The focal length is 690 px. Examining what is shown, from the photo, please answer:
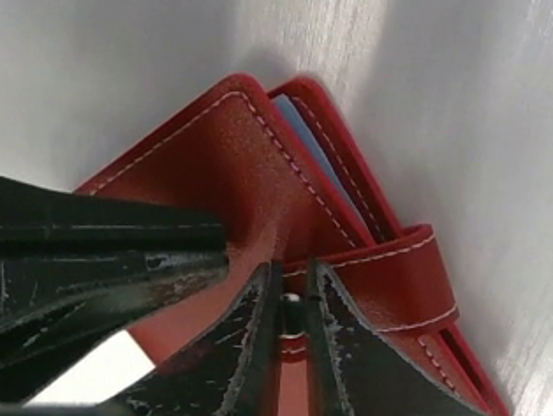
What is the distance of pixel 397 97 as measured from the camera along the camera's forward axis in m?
0.14

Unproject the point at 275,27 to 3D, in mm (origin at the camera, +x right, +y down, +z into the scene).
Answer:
(0, -37, 142)

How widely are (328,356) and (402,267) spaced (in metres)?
0.06

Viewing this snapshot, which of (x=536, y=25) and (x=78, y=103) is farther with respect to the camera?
(x=78, y=103)

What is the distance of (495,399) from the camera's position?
0.17 m

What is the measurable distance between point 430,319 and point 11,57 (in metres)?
0.12

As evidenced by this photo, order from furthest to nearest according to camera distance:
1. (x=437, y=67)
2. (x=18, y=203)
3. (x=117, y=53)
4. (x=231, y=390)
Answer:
(x=117, y=53)
(x=437, y=67)
(x=18, y=203)
(x=231, y=390)

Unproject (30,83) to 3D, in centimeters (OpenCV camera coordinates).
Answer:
(-6.0, -3.0, 17.0)

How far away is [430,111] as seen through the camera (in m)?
0.14

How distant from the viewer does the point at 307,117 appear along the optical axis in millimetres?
145

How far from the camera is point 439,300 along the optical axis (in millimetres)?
149

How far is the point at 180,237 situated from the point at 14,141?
69 millimetres

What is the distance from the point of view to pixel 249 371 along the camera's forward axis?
0.09m

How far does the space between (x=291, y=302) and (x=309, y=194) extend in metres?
0.02

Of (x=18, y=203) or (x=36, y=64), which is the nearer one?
(x=18, y=203)

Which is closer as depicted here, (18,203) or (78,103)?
(18,203)

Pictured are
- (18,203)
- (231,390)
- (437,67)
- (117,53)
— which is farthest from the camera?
(117,53)

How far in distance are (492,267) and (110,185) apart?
0.09m

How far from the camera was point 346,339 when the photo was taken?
0.10 m

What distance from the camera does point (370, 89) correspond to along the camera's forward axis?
0.14 m

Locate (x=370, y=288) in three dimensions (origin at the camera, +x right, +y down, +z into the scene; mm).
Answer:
(20, 17, 147)

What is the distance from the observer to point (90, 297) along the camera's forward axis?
121 millimetres
